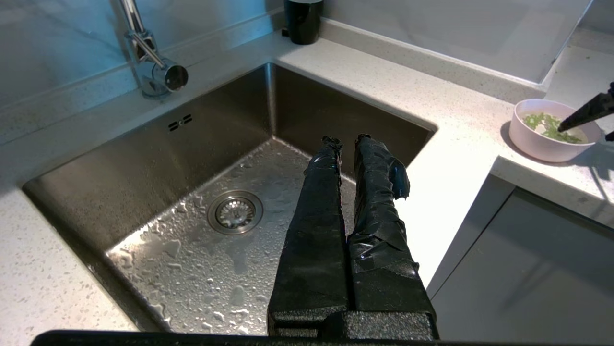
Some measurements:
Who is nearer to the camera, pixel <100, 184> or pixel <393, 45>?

pixel <100, 184>

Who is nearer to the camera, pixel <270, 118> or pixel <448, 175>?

pixel <448, 175>

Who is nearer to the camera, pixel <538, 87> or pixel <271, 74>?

pixel <538, 87>

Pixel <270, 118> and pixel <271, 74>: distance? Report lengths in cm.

11.3

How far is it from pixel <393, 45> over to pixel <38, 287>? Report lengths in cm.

70.0

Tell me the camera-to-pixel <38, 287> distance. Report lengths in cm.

32.6

